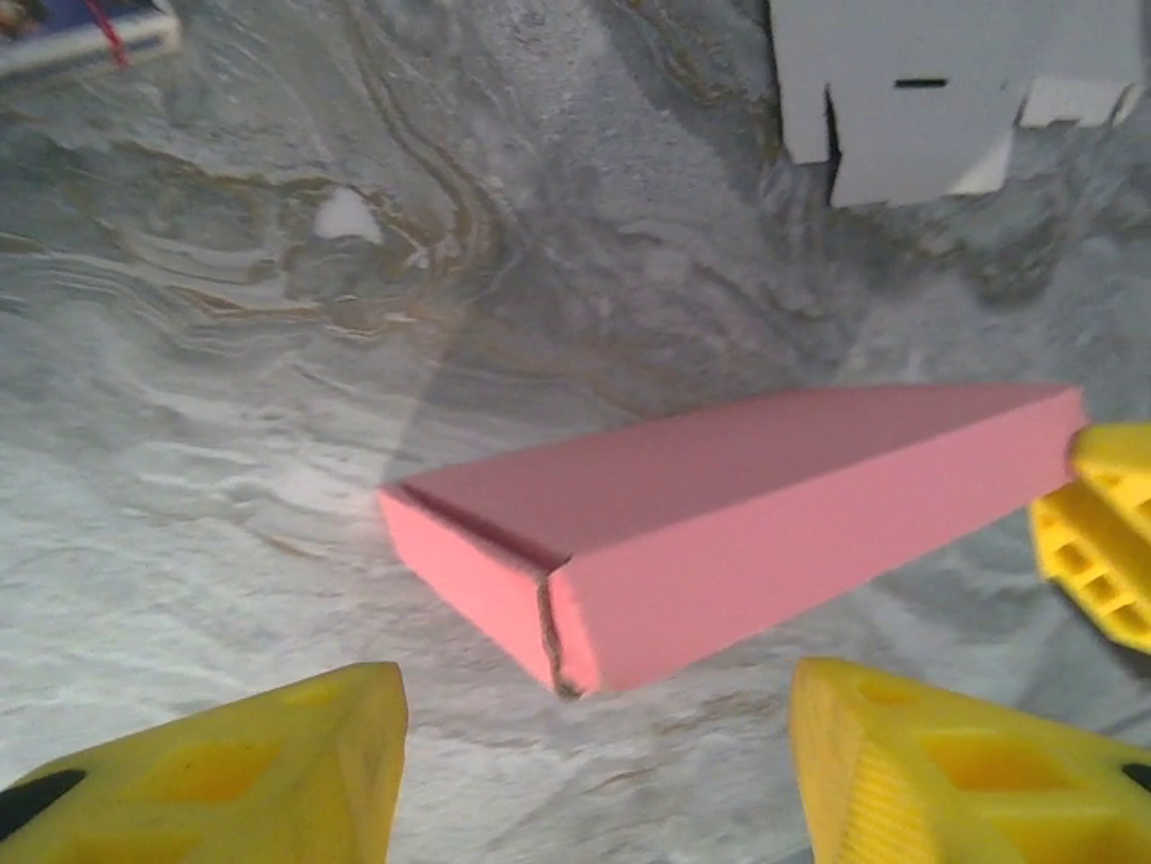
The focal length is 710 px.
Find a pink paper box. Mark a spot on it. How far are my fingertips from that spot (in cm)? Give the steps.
Where the fingertips would meet: pixel (594, 698), depth ≈ 9.3 cm
Pink paper box: pixel (617, 557), depth ≈ 13.7 cm
Forward = object depth − fingertip depth = 13.7 − 9.3 = 4.4 cm
Right of the fingertips ≈ 0.5 cm
Down from the fingertips ≈ -1.1 cm
Distance = √(forward² + right² + down²) = √(4.4² + 0.5² + (-1.1)²) = 4.6 cm
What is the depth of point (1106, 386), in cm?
48.9
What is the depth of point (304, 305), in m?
0.23
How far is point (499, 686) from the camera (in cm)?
27.5
